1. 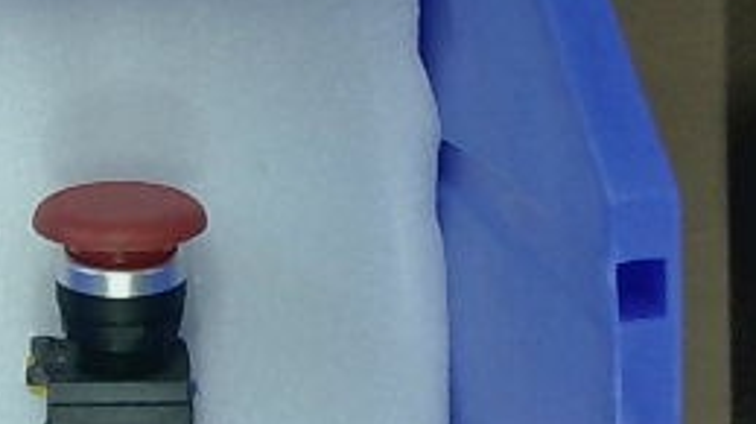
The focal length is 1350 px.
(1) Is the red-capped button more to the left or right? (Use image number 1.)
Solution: Left
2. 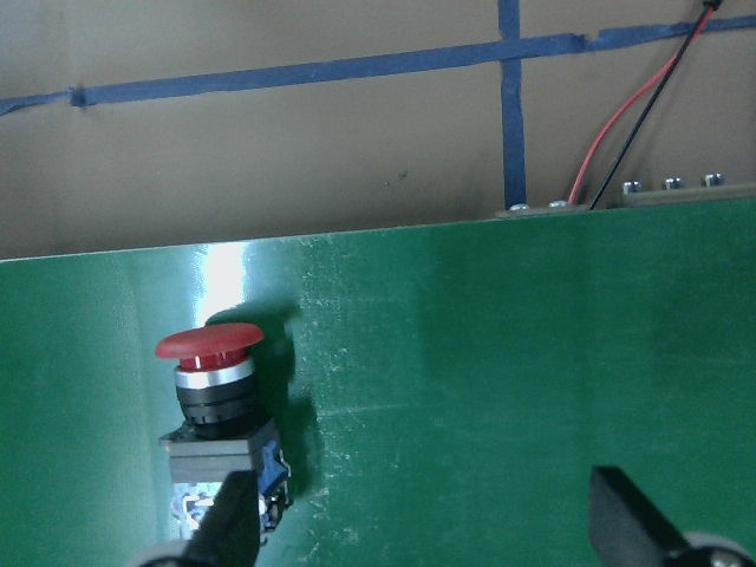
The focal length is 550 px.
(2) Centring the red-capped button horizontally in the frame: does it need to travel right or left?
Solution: Right
